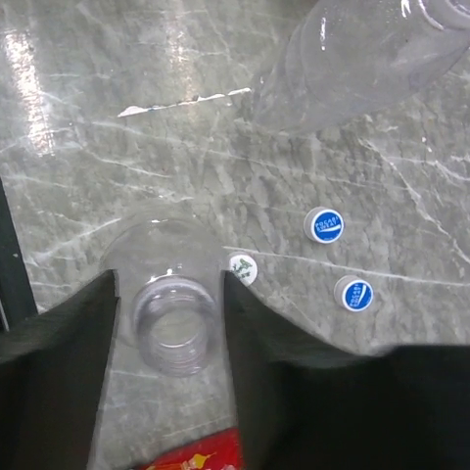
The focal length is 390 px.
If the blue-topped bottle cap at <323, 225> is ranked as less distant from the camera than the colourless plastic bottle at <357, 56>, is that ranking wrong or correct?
wrong
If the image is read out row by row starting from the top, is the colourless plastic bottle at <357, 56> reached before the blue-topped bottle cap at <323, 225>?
yes
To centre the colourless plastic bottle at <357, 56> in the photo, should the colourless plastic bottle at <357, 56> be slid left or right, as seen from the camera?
left
